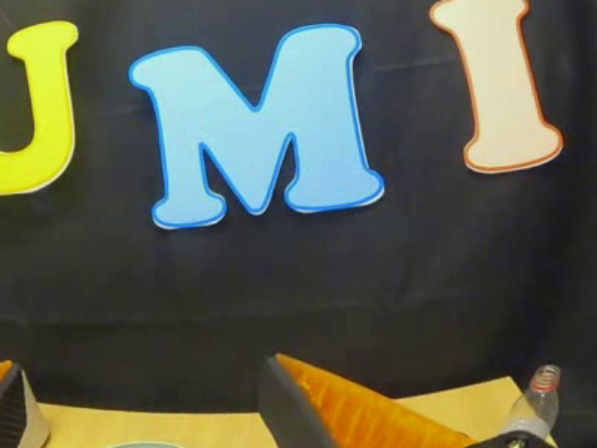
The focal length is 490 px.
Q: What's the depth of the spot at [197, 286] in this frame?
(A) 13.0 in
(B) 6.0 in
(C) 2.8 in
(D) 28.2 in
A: (D) 28.2 in
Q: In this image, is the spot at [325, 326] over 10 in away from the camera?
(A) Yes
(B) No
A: (A) Yes
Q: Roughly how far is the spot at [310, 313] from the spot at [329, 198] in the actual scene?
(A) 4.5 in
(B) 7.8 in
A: (B) 7.8 in
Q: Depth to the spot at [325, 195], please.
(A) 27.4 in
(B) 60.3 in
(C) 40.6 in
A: (A) 27.4 in
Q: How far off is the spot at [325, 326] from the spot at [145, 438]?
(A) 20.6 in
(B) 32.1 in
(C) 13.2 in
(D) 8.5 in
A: (C) 13.2 in
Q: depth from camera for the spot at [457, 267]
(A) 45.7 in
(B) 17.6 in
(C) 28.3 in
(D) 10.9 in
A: (C) 28.3 in
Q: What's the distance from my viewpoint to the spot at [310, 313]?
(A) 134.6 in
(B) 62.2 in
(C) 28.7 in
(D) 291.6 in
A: (C) 28.7 in
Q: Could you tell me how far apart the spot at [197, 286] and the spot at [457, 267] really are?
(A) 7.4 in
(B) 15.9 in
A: (B) 15.9 in
